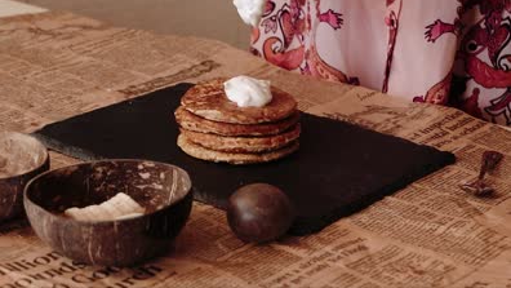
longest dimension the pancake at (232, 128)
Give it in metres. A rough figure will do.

0.1 metres, roughly.

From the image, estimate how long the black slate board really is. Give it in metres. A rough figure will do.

About 0.4 metres, I think.

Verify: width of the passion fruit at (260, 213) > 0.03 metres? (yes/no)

yes

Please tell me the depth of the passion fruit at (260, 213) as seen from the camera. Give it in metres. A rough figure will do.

It's 1.2 metres away.

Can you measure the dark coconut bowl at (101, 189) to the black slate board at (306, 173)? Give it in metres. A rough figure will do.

Roughly 0.2 metres in a straight line.

